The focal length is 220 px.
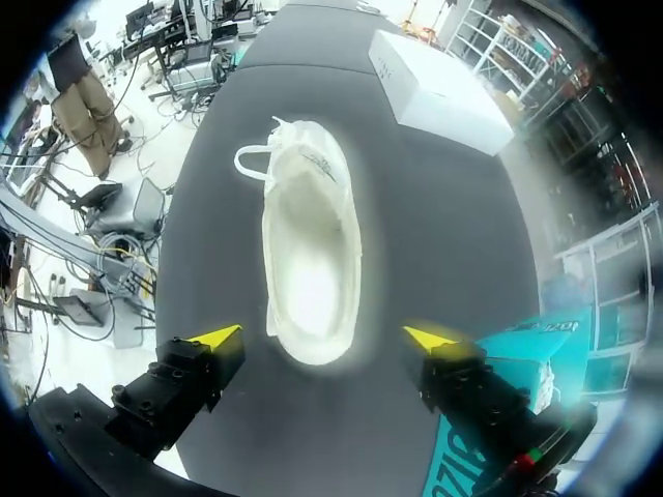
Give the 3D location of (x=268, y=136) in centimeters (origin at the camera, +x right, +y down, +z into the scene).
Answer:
(-8.9, -18.3, 30.6)

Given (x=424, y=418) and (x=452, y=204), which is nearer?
(x=424, y=418)

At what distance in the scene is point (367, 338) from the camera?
24.4 centimetres

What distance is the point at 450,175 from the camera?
337 millimetres

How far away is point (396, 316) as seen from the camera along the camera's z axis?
25.6 cm

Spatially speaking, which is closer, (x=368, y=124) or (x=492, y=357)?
(x=492, y=357)

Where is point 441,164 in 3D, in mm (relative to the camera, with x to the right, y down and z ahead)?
(218, -162, 342)

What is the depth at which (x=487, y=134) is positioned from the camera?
32.9 centimetres

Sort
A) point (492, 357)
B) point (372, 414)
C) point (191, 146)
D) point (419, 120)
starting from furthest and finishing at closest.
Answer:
1. point (419, 120)
2. point (191, 146)
3. point (372, 414)
4. point (492, 357)

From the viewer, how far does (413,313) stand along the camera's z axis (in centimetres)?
25.9

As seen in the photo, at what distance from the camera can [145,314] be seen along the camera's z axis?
714 mm

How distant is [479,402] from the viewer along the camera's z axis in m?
0.04

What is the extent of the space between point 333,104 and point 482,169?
347 millimetres

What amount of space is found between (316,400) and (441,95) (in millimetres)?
501

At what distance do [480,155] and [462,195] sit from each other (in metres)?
0.17

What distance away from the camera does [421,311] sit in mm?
262

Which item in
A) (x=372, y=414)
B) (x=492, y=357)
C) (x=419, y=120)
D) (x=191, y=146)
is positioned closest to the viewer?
(x=492, y=357)

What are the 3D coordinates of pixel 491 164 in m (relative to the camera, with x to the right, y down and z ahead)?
(0.402, -0.209, 0.381)

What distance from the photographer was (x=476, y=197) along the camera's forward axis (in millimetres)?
336

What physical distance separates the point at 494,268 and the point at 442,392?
0.35 meters

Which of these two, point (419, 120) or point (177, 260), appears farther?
point (419, 120)

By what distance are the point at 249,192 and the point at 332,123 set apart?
18.9 cm

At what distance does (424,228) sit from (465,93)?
0.34 metres
